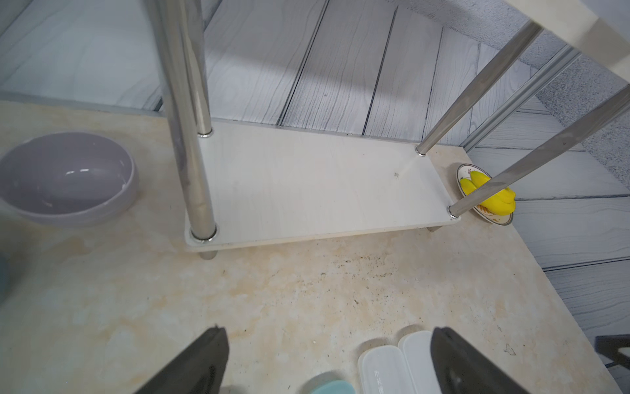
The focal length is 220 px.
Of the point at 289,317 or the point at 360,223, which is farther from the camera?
the point at 360,223

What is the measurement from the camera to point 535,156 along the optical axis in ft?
1.067

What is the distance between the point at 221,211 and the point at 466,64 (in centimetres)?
63.0

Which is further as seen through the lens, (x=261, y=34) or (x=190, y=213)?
(x=261, y=34)

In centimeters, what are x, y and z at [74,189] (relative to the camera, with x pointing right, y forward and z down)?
(-31.0, 27.5, -2.3)

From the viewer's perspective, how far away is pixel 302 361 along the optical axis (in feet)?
0.957

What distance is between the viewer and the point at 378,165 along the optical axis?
1.442ft

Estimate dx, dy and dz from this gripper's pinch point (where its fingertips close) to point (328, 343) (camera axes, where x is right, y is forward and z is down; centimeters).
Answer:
(0.7, 21.8, 12.8)

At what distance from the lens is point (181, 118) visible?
132mm

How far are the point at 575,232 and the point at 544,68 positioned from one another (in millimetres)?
402

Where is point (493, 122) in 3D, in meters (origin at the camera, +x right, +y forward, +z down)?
(0.532, 0.689, -0.252)

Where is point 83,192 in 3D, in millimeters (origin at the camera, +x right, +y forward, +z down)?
(-303, 278, -20)

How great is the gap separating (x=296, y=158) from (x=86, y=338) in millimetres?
320

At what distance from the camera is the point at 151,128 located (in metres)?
0.368

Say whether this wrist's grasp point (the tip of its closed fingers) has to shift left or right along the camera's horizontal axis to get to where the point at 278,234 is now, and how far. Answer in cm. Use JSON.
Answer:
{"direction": "left", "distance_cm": 5.9}

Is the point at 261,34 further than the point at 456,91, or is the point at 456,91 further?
the point at 456,91

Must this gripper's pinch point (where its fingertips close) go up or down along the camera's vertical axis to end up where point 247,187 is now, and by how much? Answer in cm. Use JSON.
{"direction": "up", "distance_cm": 7.8}

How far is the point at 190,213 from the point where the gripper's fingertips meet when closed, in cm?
18.9

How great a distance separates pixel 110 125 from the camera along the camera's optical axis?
34.5 centimetres

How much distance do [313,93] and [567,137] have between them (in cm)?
41.5

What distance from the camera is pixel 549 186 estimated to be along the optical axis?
60.1 centimetres

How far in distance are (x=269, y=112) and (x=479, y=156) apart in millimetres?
693

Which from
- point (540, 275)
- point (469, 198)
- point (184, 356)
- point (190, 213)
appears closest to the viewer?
point (184, 356)

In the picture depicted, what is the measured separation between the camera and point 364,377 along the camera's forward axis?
308 millimetres

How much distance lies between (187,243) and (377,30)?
462mm

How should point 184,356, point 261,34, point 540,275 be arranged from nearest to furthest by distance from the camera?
point 184,356 < point 261,34 < point 540,275

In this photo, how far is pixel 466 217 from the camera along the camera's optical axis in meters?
0.575
